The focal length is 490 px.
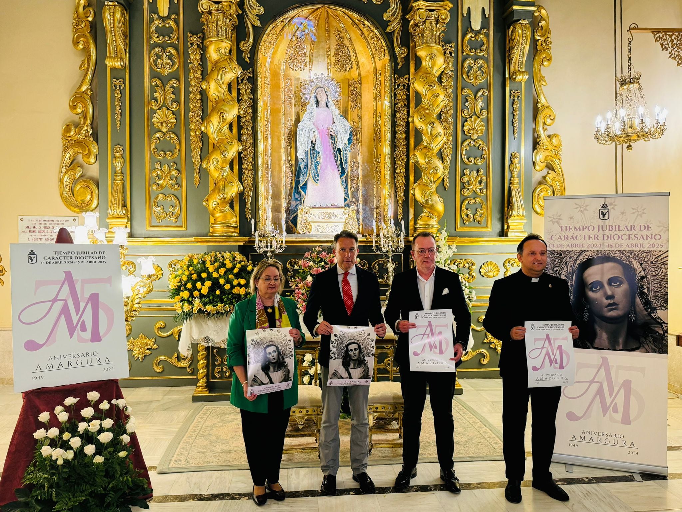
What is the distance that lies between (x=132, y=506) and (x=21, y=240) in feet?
14.2

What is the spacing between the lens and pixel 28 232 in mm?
6039

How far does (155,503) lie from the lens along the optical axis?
317 cm

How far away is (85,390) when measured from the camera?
2930mm

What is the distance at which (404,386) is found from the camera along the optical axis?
10.6 ft

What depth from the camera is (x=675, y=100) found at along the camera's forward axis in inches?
238

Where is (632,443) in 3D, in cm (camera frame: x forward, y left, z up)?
(354, -212, -136)

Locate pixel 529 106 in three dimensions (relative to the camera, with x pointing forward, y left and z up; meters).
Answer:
(6.30, -2.44, 1.93)

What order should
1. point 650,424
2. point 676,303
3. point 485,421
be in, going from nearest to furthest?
1. point 650,424
2. point 485,421
3. point 676,303

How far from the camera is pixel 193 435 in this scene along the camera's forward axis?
14.3 feet

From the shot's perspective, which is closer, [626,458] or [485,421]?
[626,458]

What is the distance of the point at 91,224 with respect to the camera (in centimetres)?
487

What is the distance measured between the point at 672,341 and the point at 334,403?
4631 mm

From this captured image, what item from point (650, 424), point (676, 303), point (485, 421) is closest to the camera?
point (650, 424)

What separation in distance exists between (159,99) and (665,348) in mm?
5791

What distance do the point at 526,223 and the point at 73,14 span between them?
6.31m

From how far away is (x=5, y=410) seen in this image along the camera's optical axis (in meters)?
5.01

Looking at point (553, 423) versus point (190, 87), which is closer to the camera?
point (553, 423)

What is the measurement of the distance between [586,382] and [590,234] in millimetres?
1106

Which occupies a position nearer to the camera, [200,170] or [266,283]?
[266,283]

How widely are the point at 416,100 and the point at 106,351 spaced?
4.73 metres

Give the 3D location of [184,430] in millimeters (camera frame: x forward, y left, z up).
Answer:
(4461, 1429, -1600)

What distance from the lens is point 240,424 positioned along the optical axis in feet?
15.4
